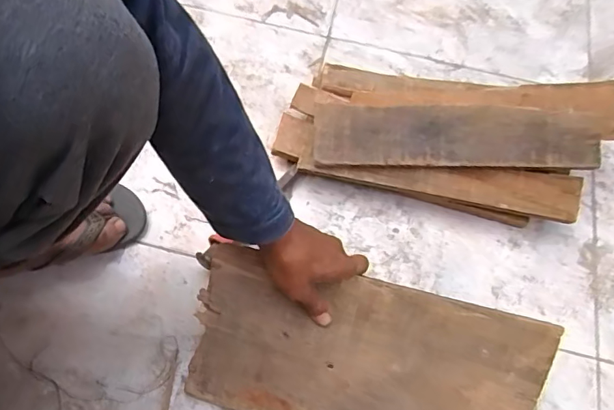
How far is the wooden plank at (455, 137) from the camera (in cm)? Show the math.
Endpoints: (314, 135), (600, 138)
Physical span ~ 34.7 cm
Span in pixels = sqrt((600 - 314)**2 + (138 - 135)**2) = 286 px
Focal length ~ 480 px
Distance = focal length * physical span / span in pixels = 480 * 34.7 / 286 = 58.2 cm
